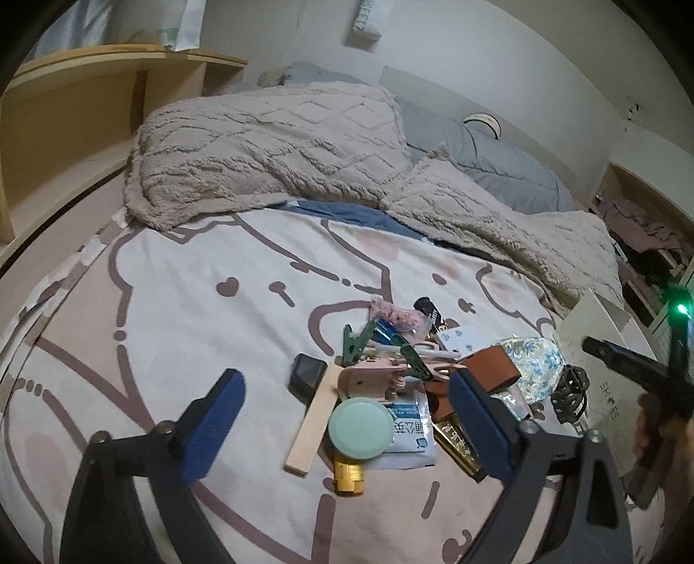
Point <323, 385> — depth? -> 20.6 cm
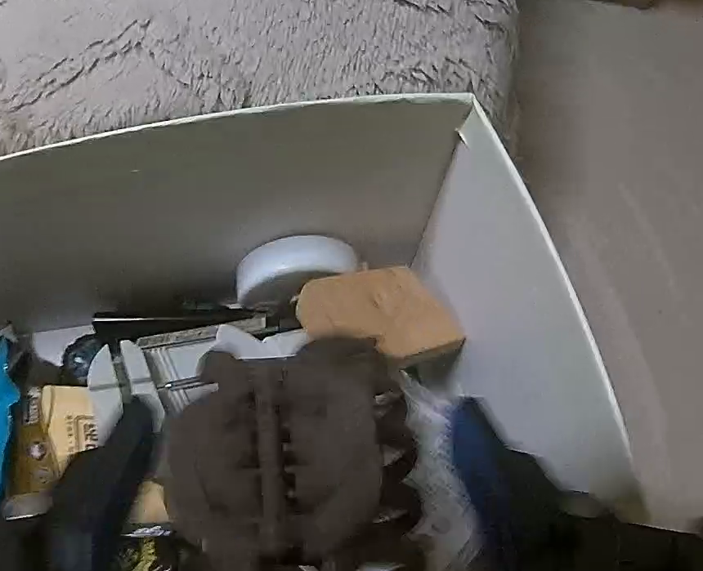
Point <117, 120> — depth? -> 17.5 cm
